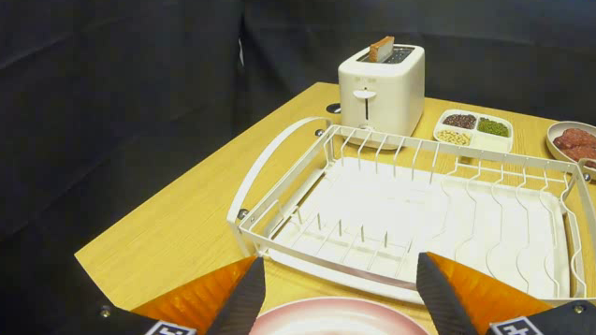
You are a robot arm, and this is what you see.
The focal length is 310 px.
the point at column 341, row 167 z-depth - 476 mm.
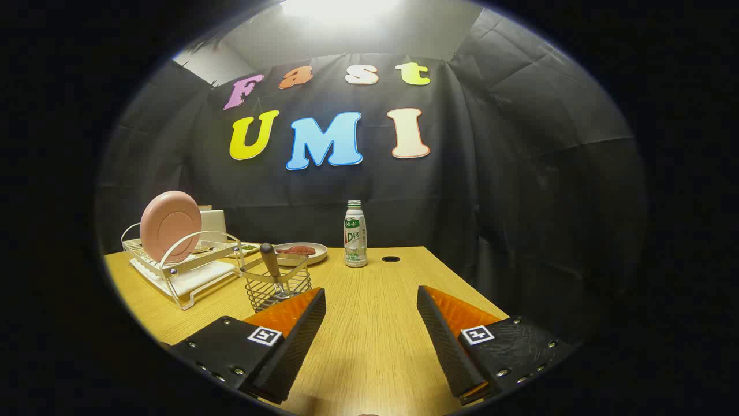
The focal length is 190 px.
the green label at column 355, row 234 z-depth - 478 mm.
